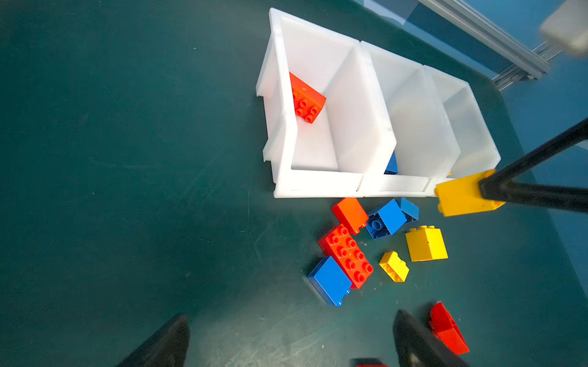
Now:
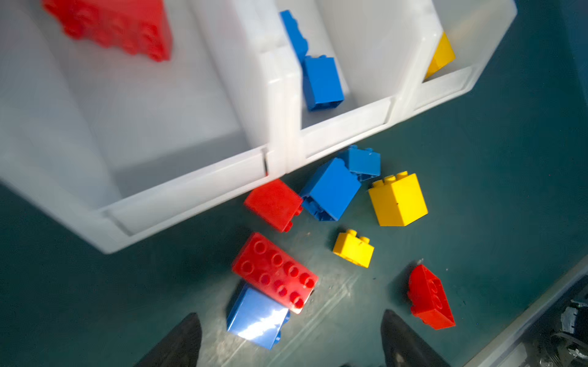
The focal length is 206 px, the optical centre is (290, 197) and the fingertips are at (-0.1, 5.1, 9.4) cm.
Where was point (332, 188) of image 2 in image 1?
[390, 214]
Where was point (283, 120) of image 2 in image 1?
[379, 163]
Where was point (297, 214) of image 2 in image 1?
[362, 226]
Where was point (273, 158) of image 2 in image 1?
[365, 182]
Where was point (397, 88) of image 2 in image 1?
[433, 173]
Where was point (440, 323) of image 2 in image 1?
[457, 346]
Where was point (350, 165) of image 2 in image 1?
[401, 206]
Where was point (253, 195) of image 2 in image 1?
[343, 201]
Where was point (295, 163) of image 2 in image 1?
[372, 191]
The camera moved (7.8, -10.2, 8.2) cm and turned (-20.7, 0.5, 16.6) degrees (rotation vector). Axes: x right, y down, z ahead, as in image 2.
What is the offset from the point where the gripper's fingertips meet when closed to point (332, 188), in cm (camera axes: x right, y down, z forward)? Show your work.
Same point in image 1: (390, 214)
Lens distortion: small
With the camera's turn undone = (390, 214) rotated by (20.7, -0.5, -16.6) degrees = (384, 108)
Disparity in y = 108 − 188 = -80 px
Pixels from centre = 108 − 197 = -89 px
Depth = (focal length × move down − pixels from centre × move ahead) ÷ disparity = (206 × (-10.2) − (-89) × 8.2) ÷ (-80) = (-2101.2 − (-729.8)) ÷ (-80) = -1371.4 ÷ (-80) = 17.1 cm
Right of the camera = (x − centre x) × depth ÷ focal length = (332 − 290) × 17.1 ÷ 206 = 3.5 cm
Down from the camera = (y − centre y) × depth ÷ focal length = (188 − 197) × 17.1 ÷ 206 = -0.7 cm
From the fingertips = (right, down, depth) − fingertips = (3.5, -0.7, 17.1) − (-0.1, 5.1, 9.4) = (3.6, -5.8, 7.7) cm
Between the fingers? no
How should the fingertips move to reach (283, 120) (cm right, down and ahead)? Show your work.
Same point in image 1: (379, 163)
Lens distortion: small
With the camera's turn undone = (379, 163) rotated by (20.7, -0.5, -16.6) degrees = (364, 49)
Disparity in x = 364 − 283 = 81 px
Pixels from centre = 364 − 290 = 74 px
Depth = (focal length × move right − pixels from centre × move ahead) ÷ disparity = (206 × 7.8 − 74 × 8.2) ÷ 81 = (1606.8 − 606.8) ÷ 81 = 1000 ÷ 81 = 12.3 cm
Right of the camera ≈ -0.4 cm
Down from the camera ≈ -4.3 cm
From the fingertips = (right, down, depth) − fingertips = (-0.4, -4.3, 12.3) − (-0.1, 5.1, 9.4) = (-0.3, -9.4, 2.9) cm
Between the fingers? no
